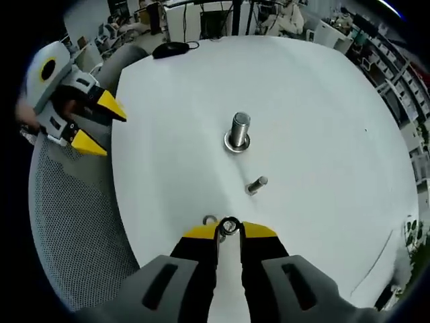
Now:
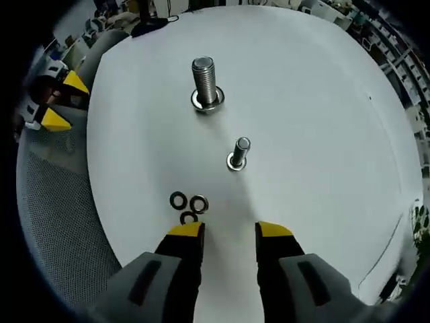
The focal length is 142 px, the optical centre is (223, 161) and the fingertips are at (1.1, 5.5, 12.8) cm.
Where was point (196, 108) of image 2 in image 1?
[226, 148]
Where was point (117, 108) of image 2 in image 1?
[145, 132]
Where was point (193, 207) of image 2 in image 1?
[223, 227]
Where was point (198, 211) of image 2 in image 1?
[226, 230]
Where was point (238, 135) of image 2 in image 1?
[259, 174]
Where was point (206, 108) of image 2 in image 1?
[235, 149]
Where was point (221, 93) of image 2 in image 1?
[248, 139]
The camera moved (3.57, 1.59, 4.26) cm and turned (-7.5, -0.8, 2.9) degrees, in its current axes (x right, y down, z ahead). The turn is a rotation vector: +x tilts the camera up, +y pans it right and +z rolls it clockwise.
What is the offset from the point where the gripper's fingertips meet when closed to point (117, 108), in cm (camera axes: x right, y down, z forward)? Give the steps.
In image 1: (145, 132)
Lens distortion: too large to triangulate
Depth by eye ≈ 16.5 cm
Right of the camera ≈ -16.8 cm
Down from the camera ≈ -8.4 cm
From the fingertips = (right, down, depth) − fingertips = (-16.8, -8.4, 16.5) − (1.1, 5.5, 12.8) = (-17.9, -13.9, 3.7) cm
Between the fingers? no
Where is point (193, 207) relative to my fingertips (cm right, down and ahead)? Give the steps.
In image 1: (223, 227)
Lens distortion: small
Corrected for the turn = (223, 227) rotated by (7.5, 0.8, -2.9) degrees = (228, 205)
Parallax in x = 228 − 193 = 35 px
Pixels from centre = 228 − 223 = 5 px
Depth = (focal length × move right − pixels from centre × move ahead) ÷ parallax = (142 × 3.57 − 5 × 4.26) ÷ 35 = (506.94 − 21.3) ÷ 35 = 485.64 ÷ 35 = 13.9 cm
Right of the camera ≈ -3.1 cm
Down from the camera ≈ 4.8 cm
From the fingertips = (right, down, depth) − fingertips = (-3.1, 4.8, 13.9) − (1.1, 5.5, 12.8) = (-4.2, -0.7, 1.1) cm
Between the fingers? maybe
